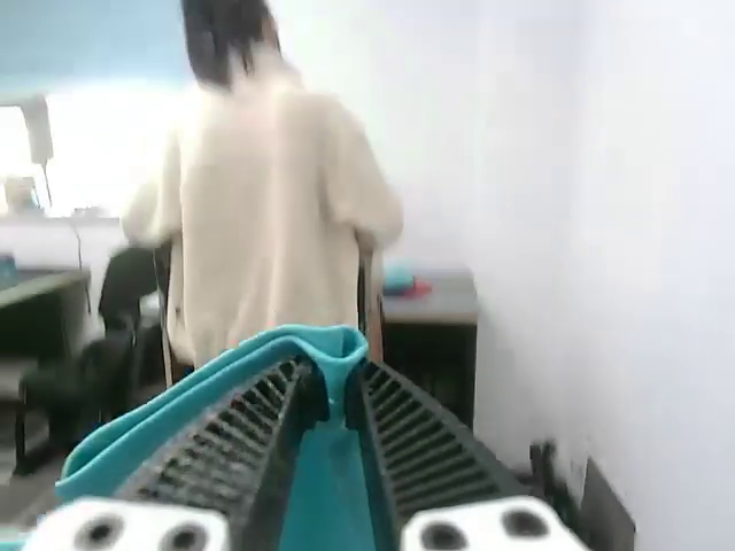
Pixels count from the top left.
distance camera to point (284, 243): 96 cm.
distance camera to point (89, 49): 222 cm.
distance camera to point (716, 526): 90 cm.
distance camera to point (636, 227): 120 cm.
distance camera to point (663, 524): 108 cm.
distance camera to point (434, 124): 180 cm.
